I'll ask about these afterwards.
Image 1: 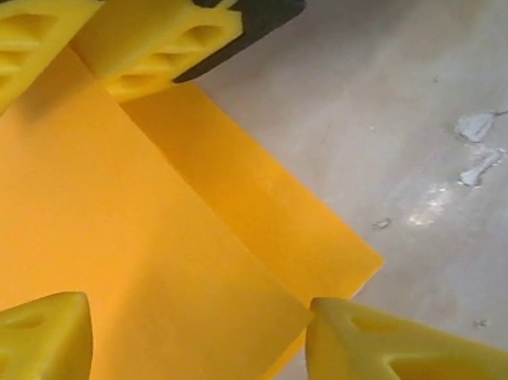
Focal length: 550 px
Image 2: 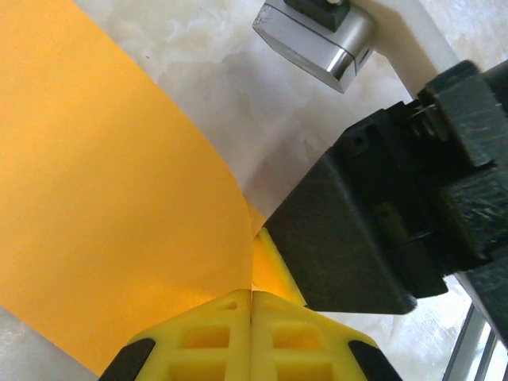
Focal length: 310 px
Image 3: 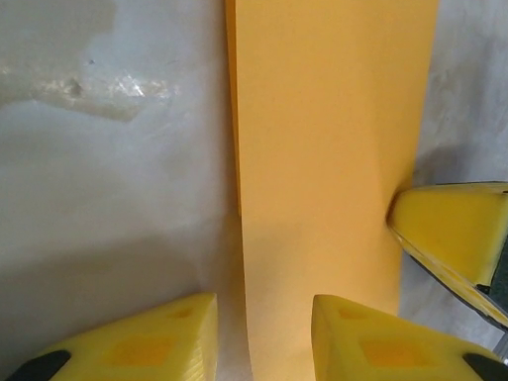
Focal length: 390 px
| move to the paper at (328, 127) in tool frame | Right 18 millimetres, up 35 millimetres, forward 35 millimetres. |
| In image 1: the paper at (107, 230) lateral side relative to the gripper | Left. |
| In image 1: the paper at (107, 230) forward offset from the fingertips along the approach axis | 20 millimetres. |
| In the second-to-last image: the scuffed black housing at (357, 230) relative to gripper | Right 35 millimetres, up 16 millimetres, forward 17 millimetres. |
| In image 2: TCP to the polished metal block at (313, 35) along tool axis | 50 millimetres. |
